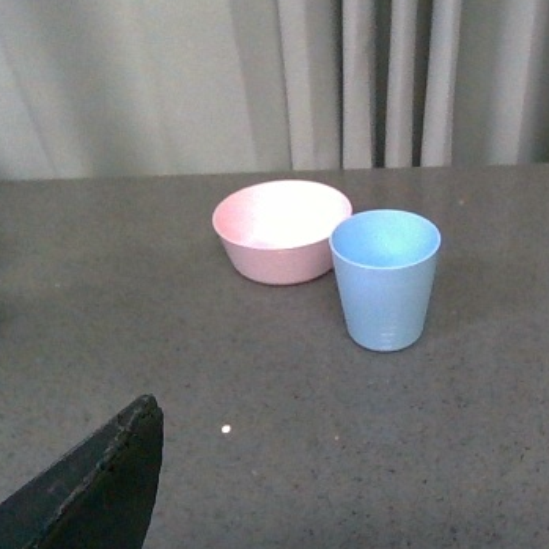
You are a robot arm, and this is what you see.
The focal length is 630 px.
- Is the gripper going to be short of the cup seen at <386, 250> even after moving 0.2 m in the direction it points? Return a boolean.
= true
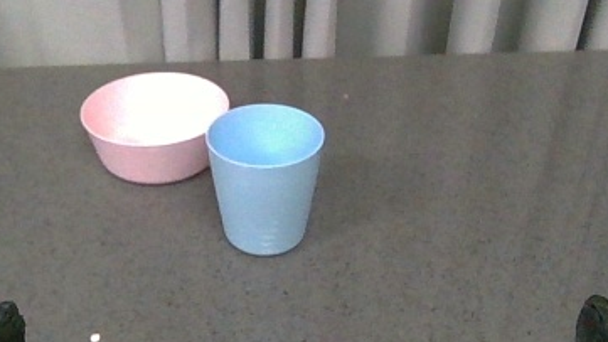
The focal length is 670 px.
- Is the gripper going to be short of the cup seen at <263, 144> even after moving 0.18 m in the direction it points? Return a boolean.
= true
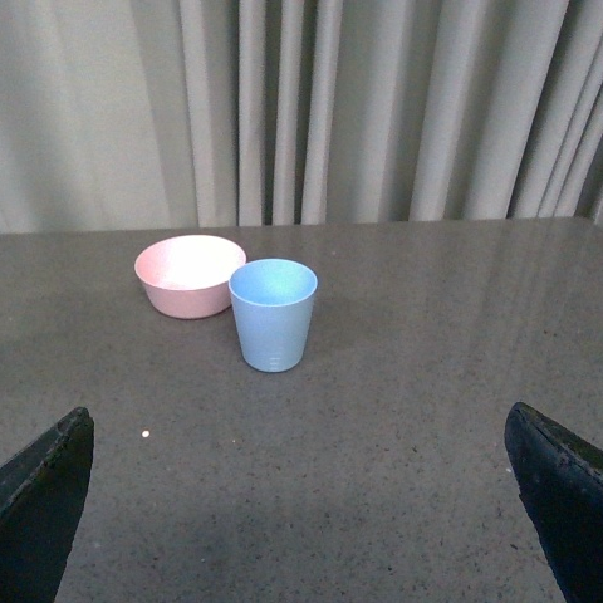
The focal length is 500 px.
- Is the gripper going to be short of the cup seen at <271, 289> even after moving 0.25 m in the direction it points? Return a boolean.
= true
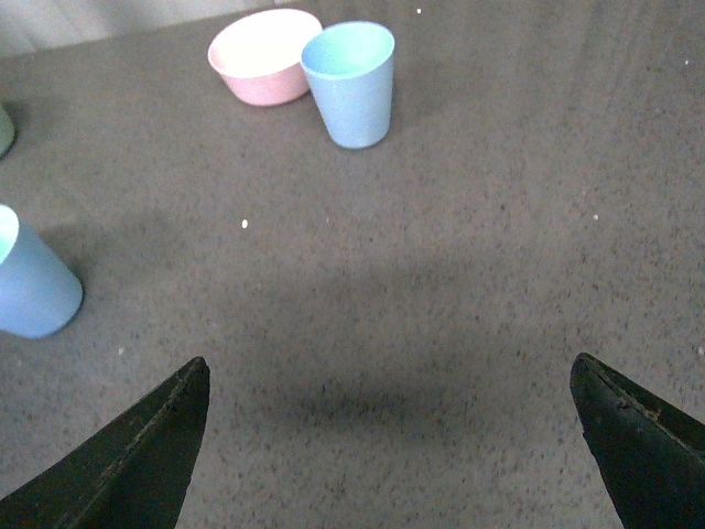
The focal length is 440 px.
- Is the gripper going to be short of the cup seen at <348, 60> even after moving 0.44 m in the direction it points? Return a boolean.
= false
